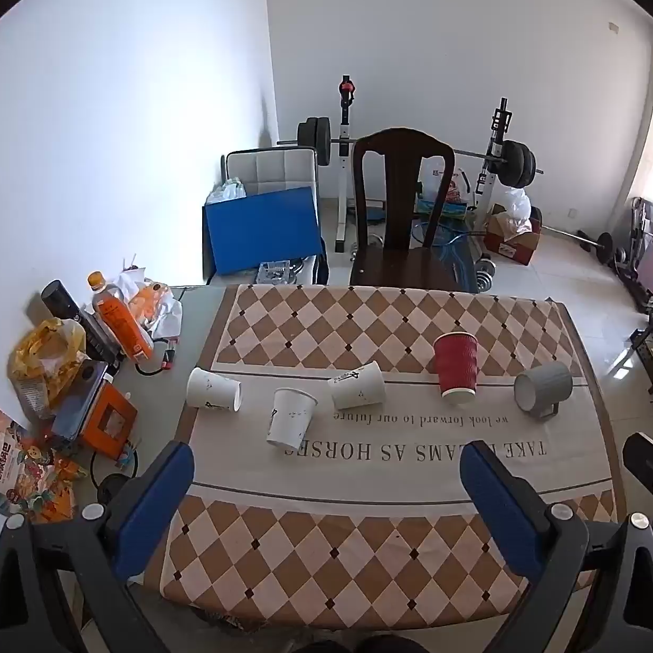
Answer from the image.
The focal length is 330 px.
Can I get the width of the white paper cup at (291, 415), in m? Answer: That'd be about 0.063 m.
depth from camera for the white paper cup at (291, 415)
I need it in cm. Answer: Roughly 50.9 cm.
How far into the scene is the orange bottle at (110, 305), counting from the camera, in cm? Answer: Roughly 51.2 cm from the viewpoint.
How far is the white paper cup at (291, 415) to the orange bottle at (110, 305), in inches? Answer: I get 15.7 in.
